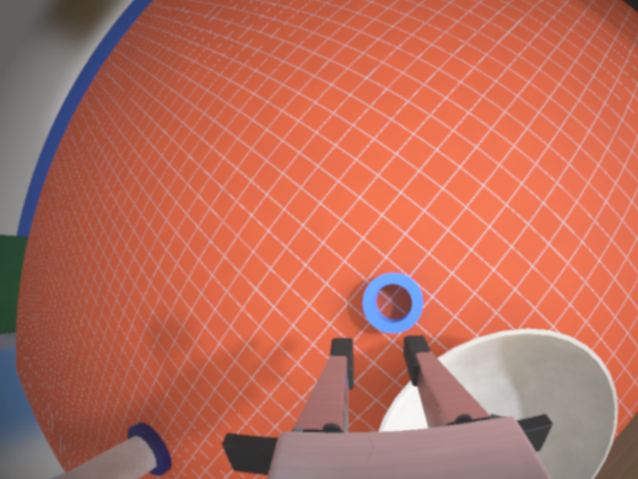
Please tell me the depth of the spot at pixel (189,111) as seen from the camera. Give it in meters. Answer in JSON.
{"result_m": 0.360}
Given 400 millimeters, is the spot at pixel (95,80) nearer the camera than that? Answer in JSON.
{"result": false}
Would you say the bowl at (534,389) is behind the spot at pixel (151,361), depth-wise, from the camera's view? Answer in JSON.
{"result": false}
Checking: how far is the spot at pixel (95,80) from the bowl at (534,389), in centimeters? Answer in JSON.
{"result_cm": 95.7}
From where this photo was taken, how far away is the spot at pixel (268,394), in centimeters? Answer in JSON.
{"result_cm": 27.9}
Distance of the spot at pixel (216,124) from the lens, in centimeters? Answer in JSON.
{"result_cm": 33.8}
